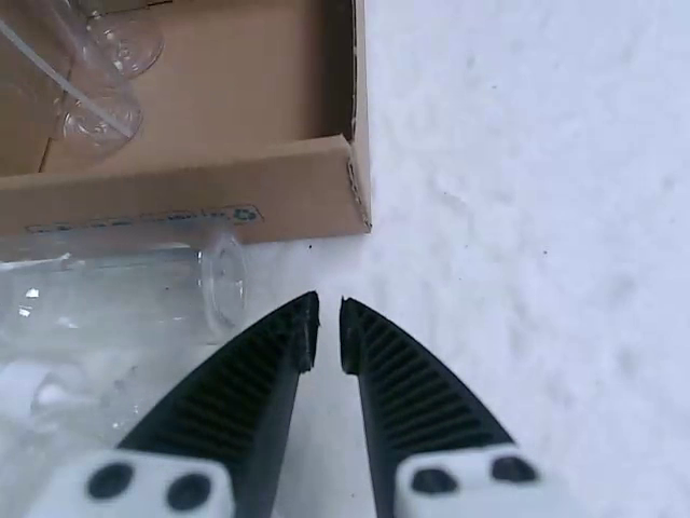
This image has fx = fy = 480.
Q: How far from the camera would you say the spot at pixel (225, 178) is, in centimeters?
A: 14.3 centimeters
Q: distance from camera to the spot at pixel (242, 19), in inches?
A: 9.9 inches
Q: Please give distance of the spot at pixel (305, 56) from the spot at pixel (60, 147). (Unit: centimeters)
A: 12.4 centimeters
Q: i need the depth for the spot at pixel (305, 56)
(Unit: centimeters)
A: 23.2 centimeters
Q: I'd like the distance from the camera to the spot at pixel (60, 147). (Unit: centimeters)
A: 23.2 centimeters
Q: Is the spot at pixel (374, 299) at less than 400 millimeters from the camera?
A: Yes
